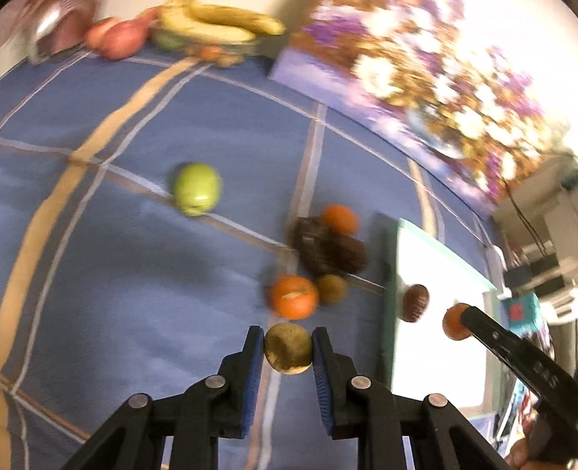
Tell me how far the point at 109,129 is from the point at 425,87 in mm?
451

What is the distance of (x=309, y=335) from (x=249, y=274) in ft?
0.33

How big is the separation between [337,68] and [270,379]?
41.9 centimetres

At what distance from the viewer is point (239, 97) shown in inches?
11.81

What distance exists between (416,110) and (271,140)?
0.904 ft

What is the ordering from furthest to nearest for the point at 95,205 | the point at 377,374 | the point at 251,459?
the point at 377,374
the point at 95,205
the point at 251,459

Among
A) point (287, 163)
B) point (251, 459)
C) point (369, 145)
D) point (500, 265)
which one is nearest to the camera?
point (251, 459)

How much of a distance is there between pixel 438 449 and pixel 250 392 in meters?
0.06

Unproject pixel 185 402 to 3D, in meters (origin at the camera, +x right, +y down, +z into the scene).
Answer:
(-0.029, 0.046, 0.056)

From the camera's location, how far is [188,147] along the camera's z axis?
231 millimetres

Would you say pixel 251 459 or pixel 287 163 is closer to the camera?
pixel 251 459

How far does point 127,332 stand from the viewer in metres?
0.14

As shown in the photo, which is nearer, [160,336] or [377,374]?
[160,336]

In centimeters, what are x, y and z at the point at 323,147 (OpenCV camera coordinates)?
(4.5, -11.4, 31.6)

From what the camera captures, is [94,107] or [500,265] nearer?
[94,107]

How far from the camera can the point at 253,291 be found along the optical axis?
19.6 centimetres

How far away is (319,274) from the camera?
0.22 m

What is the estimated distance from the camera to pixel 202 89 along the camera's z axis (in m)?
0.28

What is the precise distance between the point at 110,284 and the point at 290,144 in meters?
0.24

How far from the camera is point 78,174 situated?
16.9 cm

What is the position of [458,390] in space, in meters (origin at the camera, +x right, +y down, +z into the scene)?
(0.233, 0.200, 0.240)

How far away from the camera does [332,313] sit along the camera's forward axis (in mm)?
216

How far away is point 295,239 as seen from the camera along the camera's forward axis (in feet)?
0.73
